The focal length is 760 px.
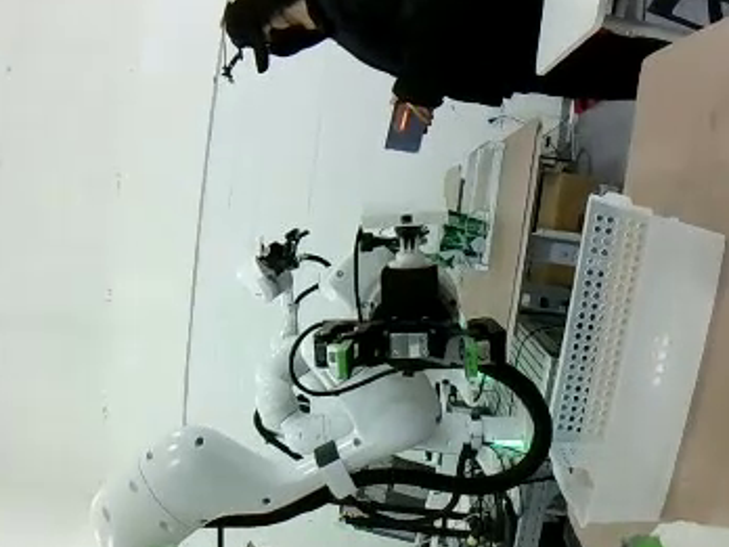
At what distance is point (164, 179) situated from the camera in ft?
14.233

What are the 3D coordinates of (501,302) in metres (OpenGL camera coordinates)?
(0.328, -0.068, -1.789)

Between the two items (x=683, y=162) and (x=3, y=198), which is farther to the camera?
(x=3, y=198)

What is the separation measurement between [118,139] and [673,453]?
4.181 m

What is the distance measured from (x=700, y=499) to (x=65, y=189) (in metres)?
4.364

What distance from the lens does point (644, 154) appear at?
836 mm

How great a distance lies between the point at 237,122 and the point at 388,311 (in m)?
3.853

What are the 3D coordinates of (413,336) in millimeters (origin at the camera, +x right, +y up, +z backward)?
(39, -49, -597)

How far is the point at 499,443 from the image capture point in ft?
6.087

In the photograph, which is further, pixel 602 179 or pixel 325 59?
pixel 325 59

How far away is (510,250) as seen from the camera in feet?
5.857

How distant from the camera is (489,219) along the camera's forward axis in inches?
85.38

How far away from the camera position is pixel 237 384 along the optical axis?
4.528 meters

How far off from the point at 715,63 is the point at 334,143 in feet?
12.275

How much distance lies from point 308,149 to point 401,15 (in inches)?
100.43

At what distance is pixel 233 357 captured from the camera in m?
4.505

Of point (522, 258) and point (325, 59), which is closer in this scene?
point (522, 258)

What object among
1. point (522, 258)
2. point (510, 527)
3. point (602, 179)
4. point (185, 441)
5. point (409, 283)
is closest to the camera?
point (409, 283)

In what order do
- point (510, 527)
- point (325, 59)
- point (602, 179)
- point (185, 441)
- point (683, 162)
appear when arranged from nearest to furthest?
1. point (683, 162)
2. point (185, 441)
3. point (510, 527)
4. point (602, 179)
5. point (325, 59)

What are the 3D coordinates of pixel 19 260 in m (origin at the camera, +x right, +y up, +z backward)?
(-2.131, 0.113, -4.365)

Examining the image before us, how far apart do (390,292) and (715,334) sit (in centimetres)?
27.6

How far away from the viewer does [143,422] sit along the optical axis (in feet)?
14.800

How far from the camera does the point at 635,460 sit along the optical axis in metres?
0.622
